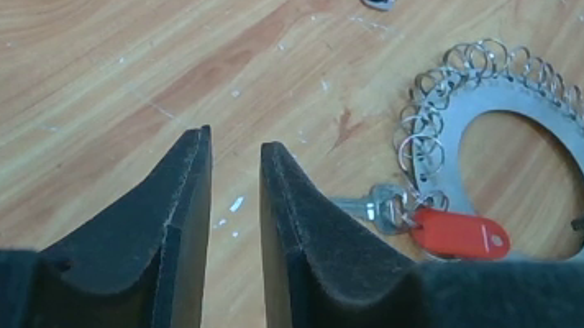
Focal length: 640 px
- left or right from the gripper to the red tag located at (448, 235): Right
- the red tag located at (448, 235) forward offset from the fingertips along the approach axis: 5 centimetres
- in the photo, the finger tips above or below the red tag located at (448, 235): Above
